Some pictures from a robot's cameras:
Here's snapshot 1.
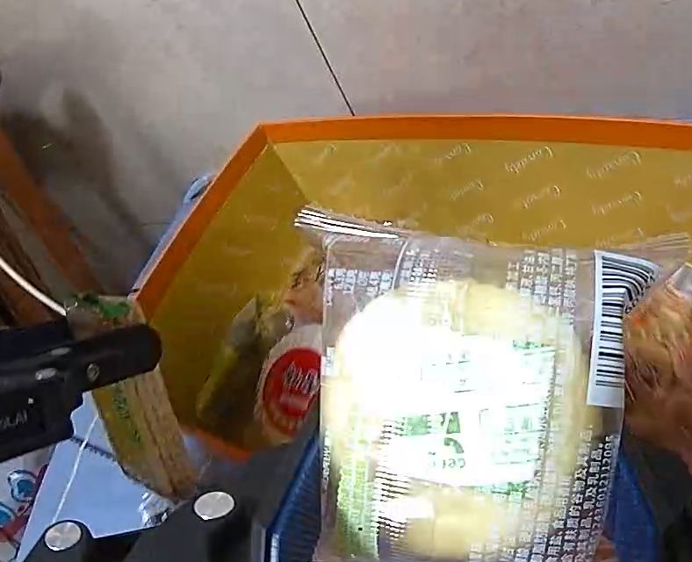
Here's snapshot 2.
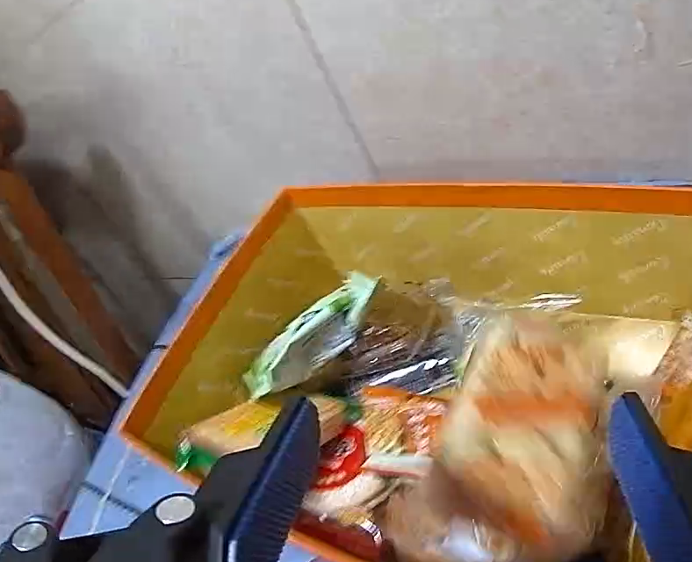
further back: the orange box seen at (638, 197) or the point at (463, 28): the point at (463, 28)
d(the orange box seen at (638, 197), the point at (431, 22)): 7.0 in
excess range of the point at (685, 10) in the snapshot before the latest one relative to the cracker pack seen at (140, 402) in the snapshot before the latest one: 1.6 in
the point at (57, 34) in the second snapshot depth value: 18.7 in
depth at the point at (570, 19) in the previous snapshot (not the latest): 11.7 in
